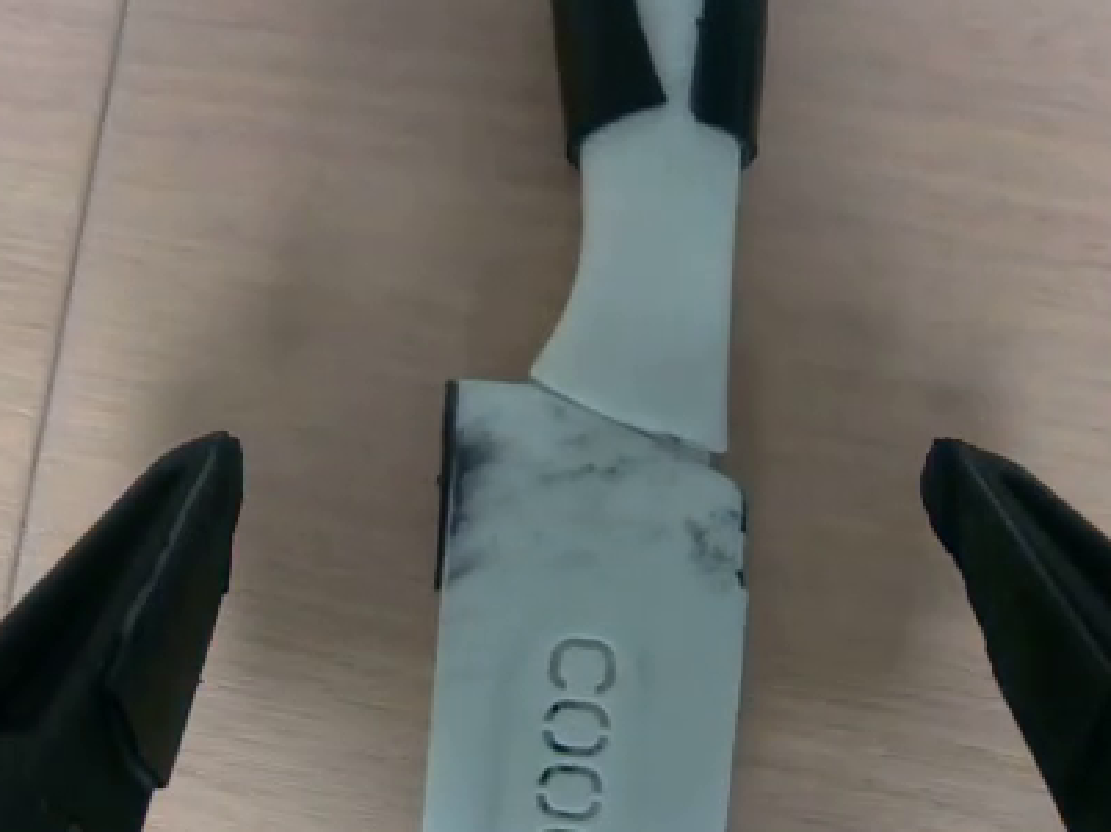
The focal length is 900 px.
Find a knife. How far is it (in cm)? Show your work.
Position in the image: (592, 584)
Edges: (444, 466), (734, 483)
Apparent span = sqrt((734 - 444)^2 + (483 - 466)^2) = 290 px
Actual span ≈ 4.3 cm
Distance = focal length * actual span / apparent span = 900 * 4.3 / 290 = 13.3 cm
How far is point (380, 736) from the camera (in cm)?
15.2
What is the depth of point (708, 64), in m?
0.137
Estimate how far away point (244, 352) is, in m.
0.160
